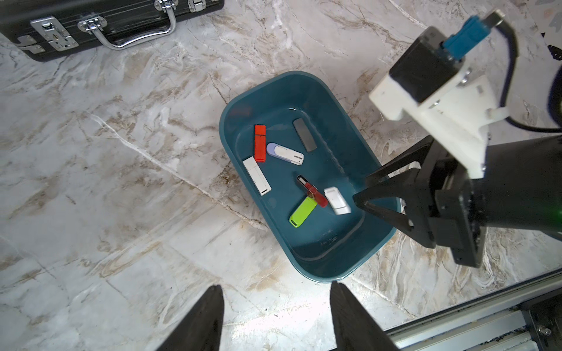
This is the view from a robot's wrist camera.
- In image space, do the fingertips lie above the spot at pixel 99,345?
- yes
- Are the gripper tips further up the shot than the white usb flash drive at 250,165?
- no
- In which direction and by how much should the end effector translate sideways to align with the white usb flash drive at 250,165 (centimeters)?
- left: 4cm
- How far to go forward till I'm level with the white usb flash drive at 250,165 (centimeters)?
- 21cm
